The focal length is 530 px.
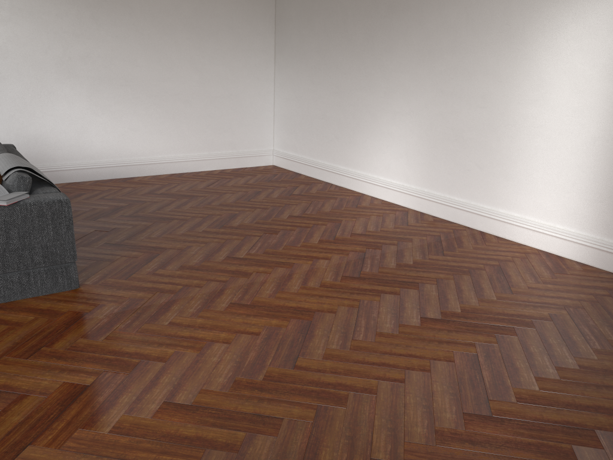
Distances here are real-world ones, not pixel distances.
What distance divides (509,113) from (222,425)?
3932 millimetres

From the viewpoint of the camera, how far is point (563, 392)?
8.74 ft

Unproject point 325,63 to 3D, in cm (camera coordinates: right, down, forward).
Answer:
(26, -233, 697)

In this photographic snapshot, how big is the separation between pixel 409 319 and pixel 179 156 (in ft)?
16.7

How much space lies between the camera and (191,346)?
2.97 m

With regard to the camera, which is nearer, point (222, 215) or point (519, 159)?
point (519, 159)

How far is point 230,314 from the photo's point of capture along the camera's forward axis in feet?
11.1

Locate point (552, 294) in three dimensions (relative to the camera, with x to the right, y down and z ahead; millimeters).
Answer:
(1785, 382, 3847)

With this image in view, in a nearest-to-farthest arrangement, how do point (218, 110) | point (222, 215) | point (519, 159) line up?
point (519, 159) < point (222, 215) < point (218, 110)

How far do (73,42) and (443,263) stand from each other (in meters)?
5.09

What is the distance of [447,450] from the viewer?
223cm

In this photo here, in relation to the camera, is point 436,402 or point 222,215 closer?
point 436,402

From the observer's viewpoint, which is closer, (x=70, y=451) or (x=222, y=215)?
(x=70, y=451)

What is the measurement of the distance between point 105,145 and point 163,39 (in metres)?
1.59

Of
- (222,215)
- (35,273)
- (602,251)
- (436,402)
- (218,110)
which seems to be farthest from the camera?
(218,110)

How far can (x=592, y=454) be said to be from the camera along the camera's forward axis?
2233mm

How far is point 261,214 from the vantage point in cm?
564

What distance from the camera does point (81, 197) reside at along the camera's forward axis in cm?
606

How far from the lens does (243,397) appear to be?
2.53 meters

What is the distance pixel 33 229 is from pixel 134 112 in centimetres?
399

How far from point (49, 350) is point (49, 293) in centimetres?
79

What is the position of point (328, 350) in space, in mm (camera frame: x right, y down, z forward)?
(126, 612, 2978)

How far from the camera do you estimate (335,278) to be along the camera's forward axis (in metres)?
4.00
